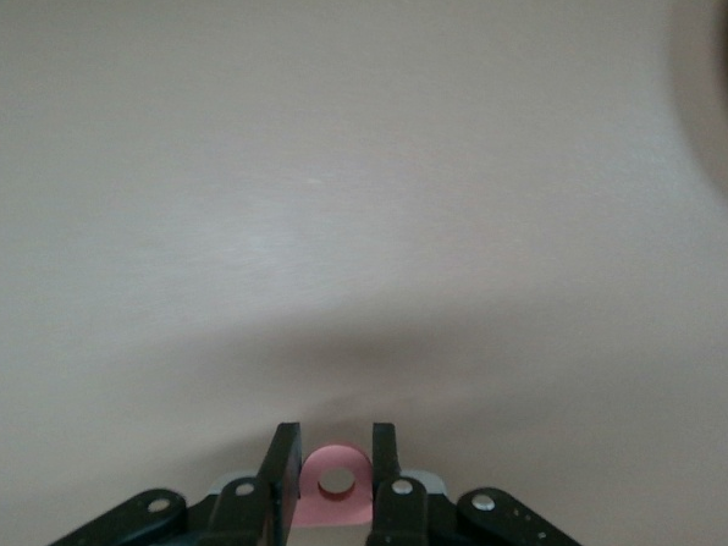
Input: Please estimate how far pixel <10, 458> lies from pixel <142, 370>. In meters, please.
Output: Just about 0.07 metres.
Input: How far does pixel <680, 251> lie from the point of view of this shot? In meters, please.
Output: About 0.23 metres from the camera.
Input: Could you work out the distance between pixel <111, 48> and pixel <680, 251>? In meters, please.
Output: That's roughly 0.29 metres.
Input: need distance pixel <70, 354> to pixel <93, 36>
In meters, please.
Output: The distance is about 0.15 metres.
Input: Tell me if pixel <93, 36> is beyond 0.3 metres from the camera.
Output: no
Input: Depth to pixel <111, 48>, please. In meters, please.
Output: The camera is 0.22 metres from pixel <111, 48>.
